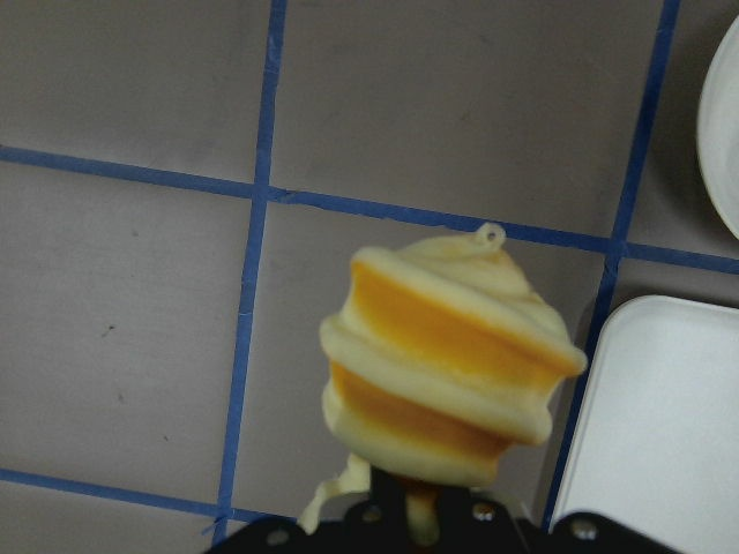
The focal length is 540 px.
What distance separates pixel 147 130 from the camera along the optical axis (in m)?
0.349

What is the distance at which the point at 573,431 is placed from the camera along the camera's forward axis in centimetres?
37.8

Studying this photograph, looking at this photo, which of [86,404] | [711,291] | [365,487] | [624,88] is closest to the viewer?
[365,487]

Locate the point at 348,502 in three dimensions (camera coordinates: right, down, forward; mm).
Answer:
(-6, 52, 125)

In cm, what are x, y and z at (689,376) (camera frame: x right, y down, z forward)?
(21.7, 6.8, 36.6)

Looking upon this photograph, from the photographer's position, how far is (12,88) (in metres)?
0.347

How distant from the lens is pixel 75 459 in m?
0.397

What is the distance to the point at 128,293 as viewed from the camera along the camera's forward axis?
37.1 centimetres

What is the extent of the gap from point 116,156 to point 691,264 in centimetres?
38.5

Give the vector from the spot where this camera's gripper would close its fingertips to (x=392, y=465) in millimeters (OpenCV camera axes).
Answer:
(-7, -11, -27)

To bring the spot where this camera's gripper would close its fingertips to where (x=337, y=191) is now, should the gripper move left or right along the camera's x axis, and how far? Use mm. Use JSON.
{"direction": "left", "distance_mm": 34}

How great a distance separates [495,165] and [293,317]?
0.553ft

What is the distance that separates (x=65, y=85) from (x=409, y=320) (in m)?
0.325

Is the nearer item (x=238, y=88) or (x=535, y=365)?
(x=535, y=365)

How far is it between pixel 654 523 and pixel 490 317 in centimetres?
35.2

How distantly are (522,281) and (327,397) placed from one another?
2.45 inches

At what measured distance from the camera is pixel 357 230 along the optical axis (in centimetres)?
35.7

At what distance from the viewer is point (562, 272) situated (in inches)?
14.07

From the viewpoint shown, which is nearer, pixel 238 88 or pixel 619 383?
pixel 238 88

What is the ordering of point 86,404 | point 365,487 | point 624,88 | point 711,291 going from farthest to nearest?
point 86,404 > point 711,291 > point 624,88 > point 365,487

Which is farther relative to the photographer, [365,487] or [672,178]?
[672,178]

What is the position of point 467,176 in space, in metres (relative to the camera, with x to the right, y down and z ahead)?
(0.062, -0.065, 0.348)

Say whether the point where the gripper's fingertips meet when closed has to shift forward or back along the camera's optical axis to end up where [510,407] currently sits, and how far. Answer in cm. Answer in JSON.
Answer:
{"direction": "back", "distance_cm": 2.6}

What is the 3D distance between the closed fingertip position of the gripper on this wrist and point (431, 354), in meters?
0.046

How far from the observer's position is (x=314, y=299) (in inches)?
14.46

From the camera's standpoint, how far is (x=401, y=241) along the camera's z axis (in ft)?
1.173

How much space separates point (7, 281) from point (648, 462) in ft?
1.532
